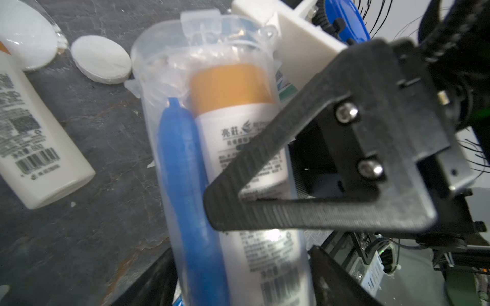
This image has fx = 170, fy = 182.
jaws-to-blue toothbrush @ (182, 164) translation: 27 millimetres left, 51 millimetres up and 3 millimetres forward
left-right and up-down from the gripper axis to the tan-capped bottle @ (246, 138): 1 millimetre right and 60 millimetres up
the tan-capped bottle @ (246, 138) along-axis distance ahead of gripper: 8 millimetres
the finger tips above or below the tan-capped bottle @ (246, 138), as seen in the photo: below
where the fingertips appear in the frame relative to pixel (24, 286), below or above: above
